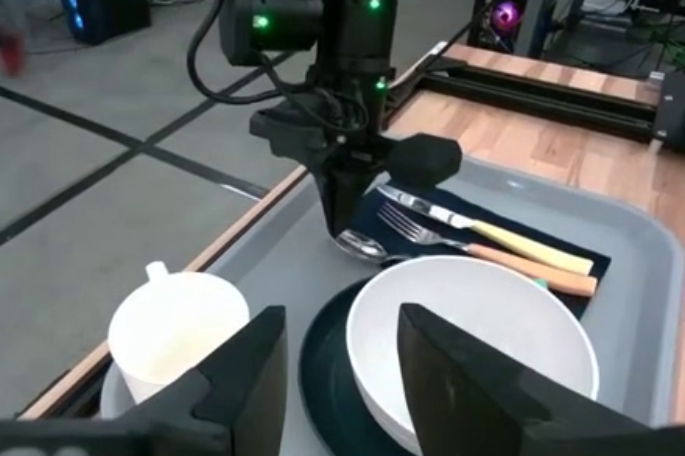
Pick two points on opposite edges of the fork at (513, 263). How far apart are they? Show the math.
Real size ≈ 19.8 cm
Edges: (379, 215), (593, 292)
Size in pixels = √((593 - 379)² + (292 - 215)²) = 227 px
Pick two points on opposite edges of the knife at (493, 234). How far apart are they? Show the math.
Real size ≈ 20.6 cm
Edges: (380, 192), (589, 270)
Size in pixels = √((589 - 380)² + (270 - 192)²) = 223 px
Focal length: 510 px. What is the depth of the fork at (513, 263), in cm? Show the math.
Distance = focal length · real size / size in pixels = 510 · 19.8 / 227 = 44.5 cm
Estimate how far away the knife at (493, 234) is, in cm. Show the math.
Distance = focal length · real size / size in pixels = 510 · 20.6 / 223 = 47.1 cm
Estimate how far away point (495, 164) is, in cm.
60.2
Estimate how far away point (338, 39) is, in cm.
37.0
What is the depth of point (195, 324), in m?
0.328
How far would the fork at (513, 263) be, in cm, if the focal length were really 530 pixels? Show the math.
Distance = focal length · real size / size in pixels = 530 · 19.8 / 227 = 46.2 cm
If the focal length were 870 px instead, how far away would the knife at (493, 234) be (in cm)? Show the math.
Distance = focal length · real size / size in pixels = 870 · 20.6 / 223 = 80.4 cm
